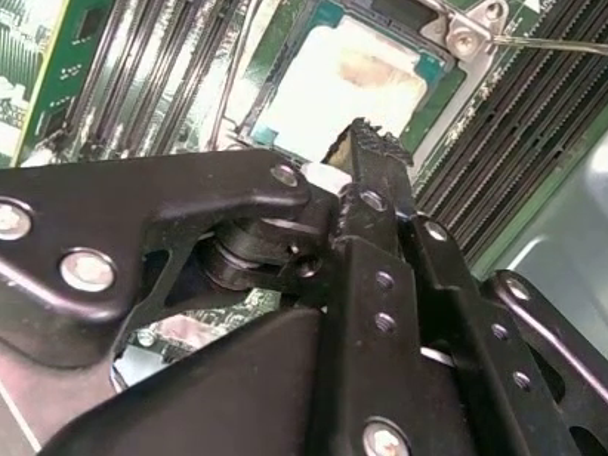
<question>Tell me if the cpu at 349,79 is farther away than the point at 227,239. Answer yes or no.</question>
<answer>yes</answer>
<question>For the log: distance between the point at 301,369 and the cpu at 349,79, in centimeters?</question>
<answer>I'd say 12.7 cm.</answer>
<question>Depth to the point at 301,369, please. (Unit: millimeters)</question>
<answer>Maybe 76 mm.</answer>
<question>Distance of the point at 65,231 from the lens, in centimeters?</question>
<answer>It's 7.3 cm away.</answer>
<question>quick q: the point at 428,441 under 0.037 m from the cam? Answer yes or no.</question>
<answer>no</answer>
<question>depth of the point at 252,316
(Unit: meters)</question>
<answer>Depth: 0.250 m.</answer>
